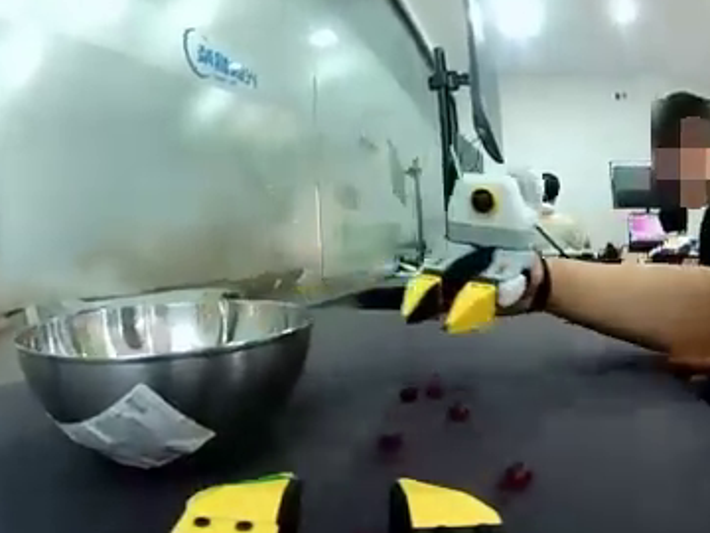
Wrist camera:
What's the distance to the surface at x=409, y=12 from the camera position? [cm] 232.9 cm
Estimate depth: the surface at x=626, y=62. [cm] 294.8 cm
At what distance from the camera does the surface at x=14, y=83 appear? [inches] 14.8 in
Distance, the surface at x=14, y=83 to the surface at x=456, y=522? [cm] 63.6 cm
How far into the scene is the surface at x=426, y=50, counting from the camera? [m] 2.792 m
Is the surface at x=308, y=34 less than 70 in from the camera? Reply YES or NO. YES
